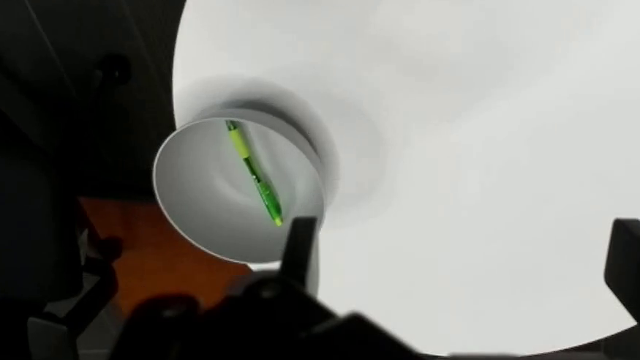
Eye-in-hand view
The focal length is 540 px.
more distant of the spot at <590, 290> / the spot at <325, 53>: The spot at <590, 290>
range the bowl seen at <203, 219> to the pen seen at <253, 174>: 7.3 cm
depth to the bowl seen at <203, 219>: 58.1 cm
